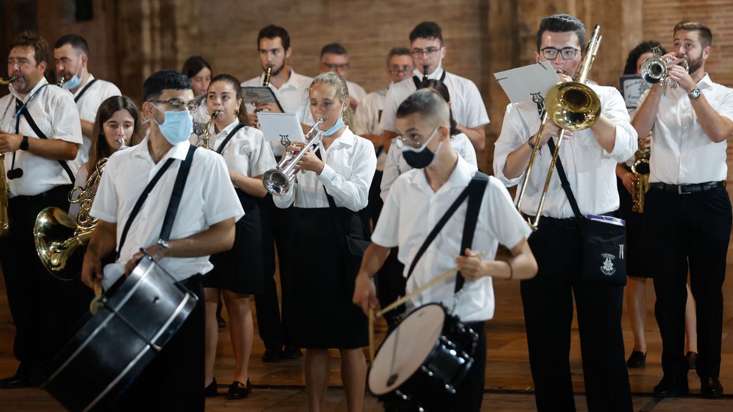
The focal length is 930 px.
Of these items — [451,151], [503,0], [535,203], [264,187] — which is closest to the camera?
[451,151]

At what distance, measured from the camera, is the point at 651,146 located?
5.50 m

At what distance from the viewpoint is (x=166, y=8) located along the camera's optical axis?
37.0ft

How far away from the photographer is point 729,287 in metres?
8.41

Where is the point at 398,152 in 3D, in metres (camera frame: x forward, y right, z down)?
(6.18, 0.21, -0.36)

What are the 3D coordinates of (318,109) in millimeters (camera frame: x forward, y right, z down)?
(4793, -247, -498)

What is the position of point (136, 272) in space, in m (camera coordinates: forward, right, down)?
(3.44, -0.85, 0.25)

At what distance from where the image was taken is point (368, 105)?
813 cm

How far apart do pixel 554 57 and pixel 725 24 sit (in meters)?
5.87

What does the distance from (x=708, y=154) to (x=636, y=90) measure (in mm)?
1094

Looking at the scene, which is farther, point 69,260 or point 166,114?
point 69,260

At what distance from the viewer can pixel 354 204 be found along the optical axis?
4637 mm

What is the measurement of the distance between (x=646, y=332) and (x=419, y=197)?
3.90 meters

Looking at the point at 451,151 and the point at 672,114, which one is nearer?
the point at 451,151

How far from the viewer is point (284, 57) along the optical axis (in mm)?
7336

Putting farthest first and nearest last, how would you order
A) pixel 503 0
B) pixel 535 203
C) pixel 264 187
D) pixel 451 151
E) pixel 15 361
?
pixel 503 0 → pixel 15 361 → pixel 264 187 → pixel 535 203 → pixel 451 151

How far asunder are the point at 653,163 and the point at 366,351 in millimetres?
2313

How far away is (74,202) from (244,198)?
0.99 metres

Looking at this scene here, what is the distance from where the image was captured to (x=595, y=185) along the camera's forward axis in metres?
4.17

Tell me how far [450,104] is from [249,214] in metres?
1.79

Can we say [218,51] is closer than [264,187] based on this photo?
No

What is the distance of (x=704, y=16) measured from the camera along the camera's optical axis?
368 inches

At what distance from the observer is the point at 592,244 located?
4.04 metres
